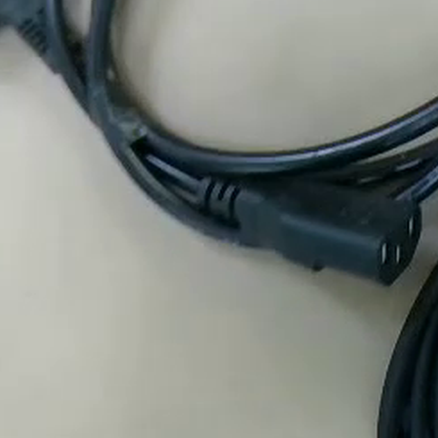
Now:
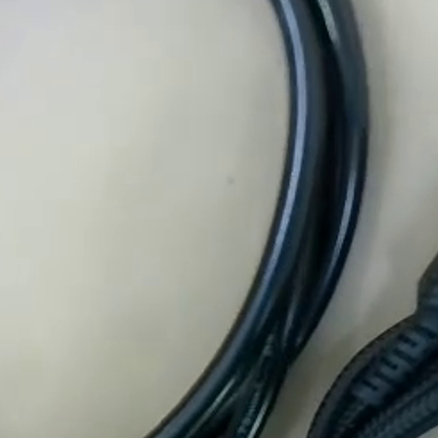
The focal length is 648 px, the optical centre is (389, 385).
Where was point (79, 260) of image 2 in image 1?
[360, 15]
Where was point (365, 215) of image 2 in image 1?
out of view
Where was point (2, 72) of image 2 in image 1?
out of view
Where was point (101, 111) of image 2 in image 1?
out of view
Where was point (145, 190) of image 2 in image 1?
out of view
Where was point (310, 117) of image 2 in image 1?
out of view
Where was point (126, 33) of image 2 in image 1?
out of view
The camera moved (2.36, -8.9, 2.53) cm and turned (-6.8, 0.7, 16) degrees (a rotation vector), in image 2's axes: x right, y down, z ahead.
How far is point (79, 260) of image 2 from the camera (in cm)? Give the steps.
In image 1: (360, 15)
Lens distortion: too large to triangulate
Depth by eye ≈ 12.2 cm
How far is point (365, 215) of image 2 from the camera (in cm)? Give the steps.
In image 1: out of view, so can't triangulate
Depth by eye ≈ 12.2 cm
